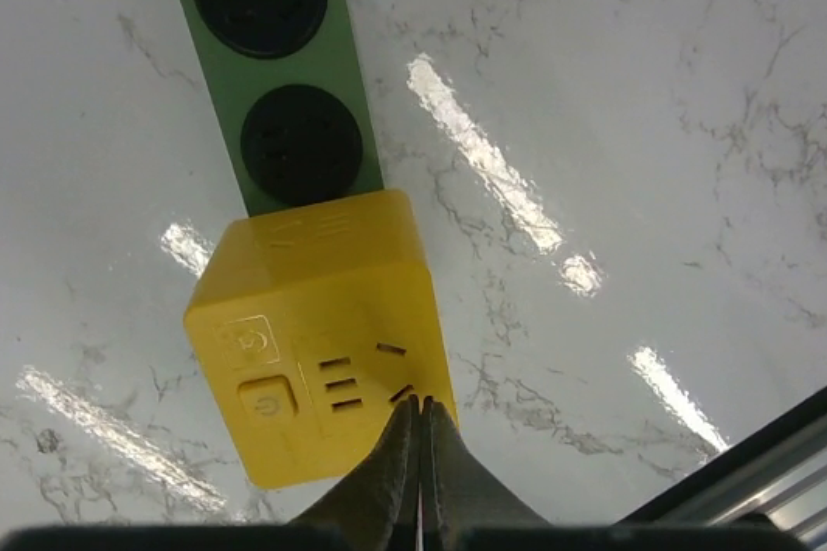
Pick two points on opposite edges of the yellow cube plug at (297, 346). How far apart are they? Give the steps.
Real size ≈ 5.7 cm
Opposite edges: (201, 368), (438, 315)
Apparent size = √((438 − 201)² + (368 − 315)²) = 243 px
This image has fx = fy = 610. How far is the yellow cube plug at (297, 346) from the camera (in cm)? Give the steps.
Depth = focal length × real size ÷ apparent size = 610 × 5.7 ÷ 243 = 14.3 cm
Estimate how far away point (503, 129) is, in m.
0.220
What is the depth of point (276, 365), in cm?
14.4
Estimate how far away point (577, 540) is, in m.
0.033
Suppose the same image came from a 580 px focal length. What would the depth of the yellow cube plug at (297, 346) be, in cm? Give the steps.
Depth = focal length × real size ÷ apparent size = 580 × 5.7 ÷ 243 = 13.6 cm
